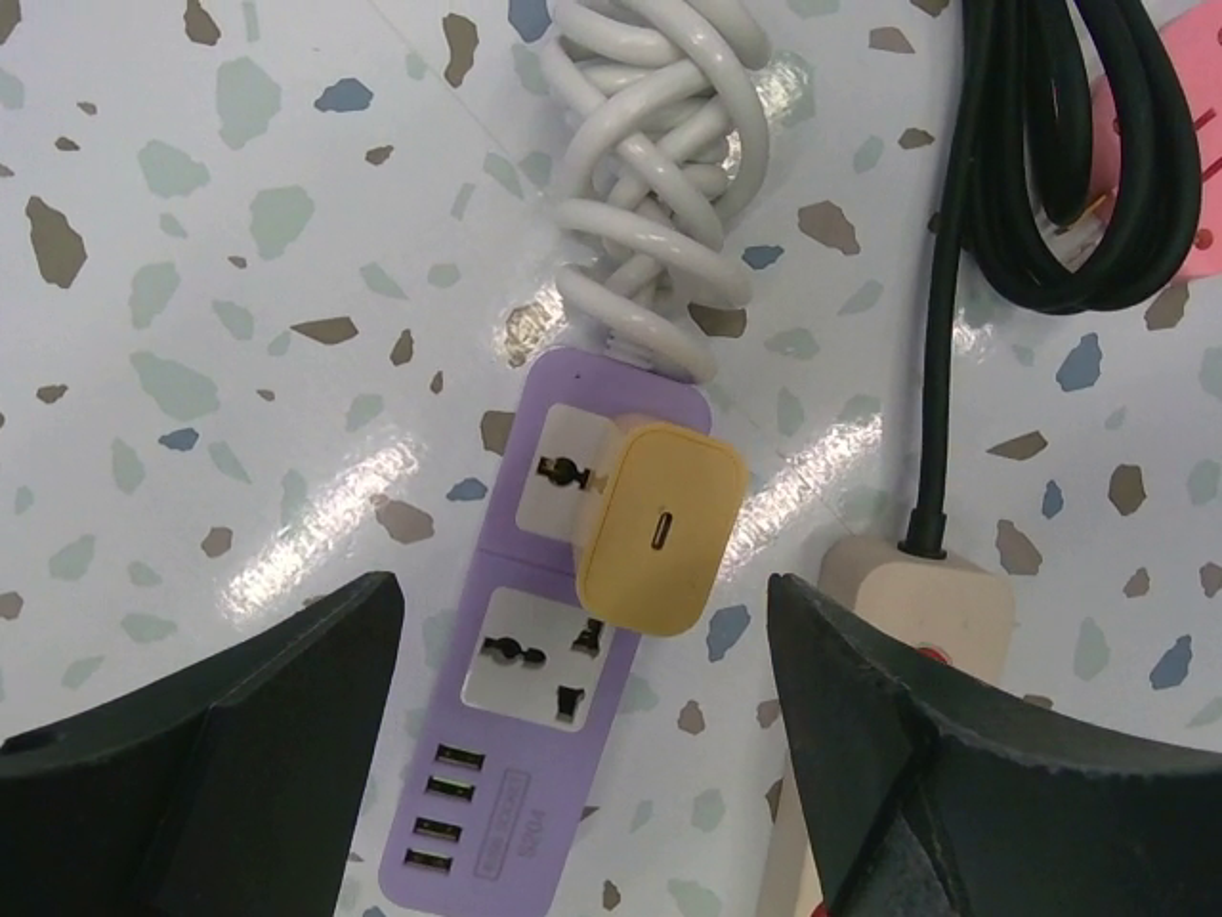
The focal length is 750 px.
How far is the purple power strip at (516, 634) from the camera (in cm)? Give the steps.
True size ≈ 4.7 cm
Opposite edges: (457, 615), (628, 672)
Apparent size = sqrt((628 - 457)^2 + (672 - 615)^2) = 180 px
Distance = focal length * true size / apparent size = 750 * 4.7 / 180 = 19.6 cm
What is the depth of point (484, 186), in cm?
21.2
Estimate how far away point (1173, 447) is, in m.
0.23
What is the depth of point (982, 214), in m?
0.21
